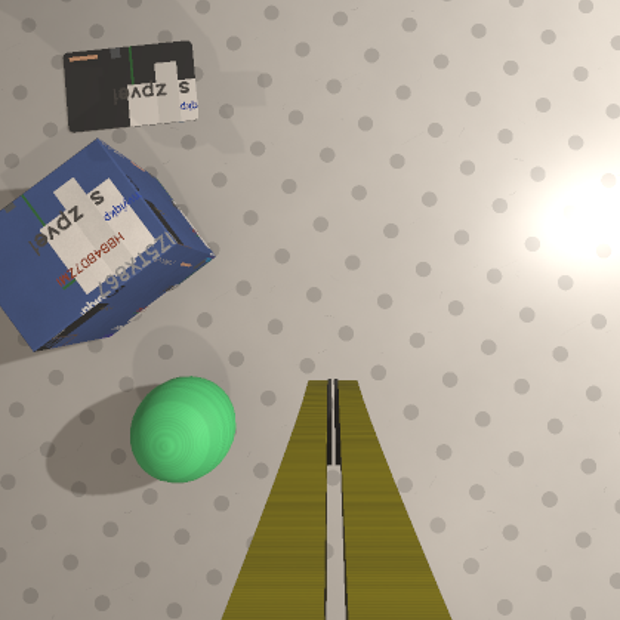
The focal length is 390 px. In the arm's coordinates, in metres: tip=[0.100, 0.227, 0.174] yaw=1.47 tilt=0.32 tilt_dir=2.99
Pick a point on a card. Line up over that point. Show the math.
Card: at (130, 86)
Spot straight below the gripper: (328, 332)
Offset right in the picture ≈ -0.128 m
Offset up in the picture ≈ 0.164 m
Picture right, in the arm's axes = (cos(yaw), sin(yaw)) = (cos(1.47), sin(1.47)) = (0.101, 0.995)
Picture up, in the arm's axes = (-sin(yaw), cos(yaw)) = (-0.995, 0.101)
Move = offset right · picture right + offset up · picture up = -0.128 · (0.101, 0.995) + 0.164 · (-0.995, 0.101) = (-0.176, -0.111) m
New position = tip + move = (0.100, 0.227) + (-0.176, -0.111) = (-0.076, 0.116) m
Distance to move = √((-0.176)² + (-0.111)²) = 0.208 m
Already lined up (within 0.02 m)? 0.208 ≥ 0.02, so no
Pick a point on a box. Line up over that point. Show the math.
Box: at (85, 249)
Spot straight below the gripper: (328, 332)
Offset right in the picture ≈ -0.116 m
Offset up in the picture ≈ 0.049 m
Picture right, in the arm's axes = (cos(yaw), sin(yaw)) = (cos(1.47), sin(1.47)) = (0.101, 0.995)
Picture up, in the arm's axes = (-sin(yaw), cos(yaw)) = (-0.995, 0.101)
Move = offset right · picture right + offset up · picture up = -0.116 · (0.101, 0.995) + 0.049 · (-0.995, 0.101) = (-0.060, -0.110) m
New position = tip + move = (0.100, 0.227) + (-0.060, -0.110) = (0.040, 0.117) m
Distance to move = √((-0.060)² + (-0.110)²) = 0.125 m
Already lined up (within 0.02 m)? 0.125 ≥ 0.02, so no
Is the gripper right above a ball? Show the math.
Ball: at (182, 429)
Spot straight below the gripper: (328, 332)
Offset right in the picture ≈ -0.074 m
Offset up in the picture ≈ -0.043 m
Picture right, in the arm's axes = (cos(yaw), sin(yaw)) = (cos(1.47), sin(1.47)) = (0.101, 0.995)
Picture up, in the arm's axes = (-sin(yaw), cos(yaw)) = (-0.995, 0.101)
Move = offset right · picture right + offset up · picture up = -0.074 · (0.101, 0.995) + (-0.043) · (-0.995, 0.101) = (0.035, -0.078) m
New position = tip + move = (0.100, 0.227) + (0.035, -0.078) = (0.135, 0.149) m
Distance to move = √(0.035² + (-0.078)²) = 0.085 m
Lined up (within 0.02 m)? 0.085 ≥ 0.02, so no
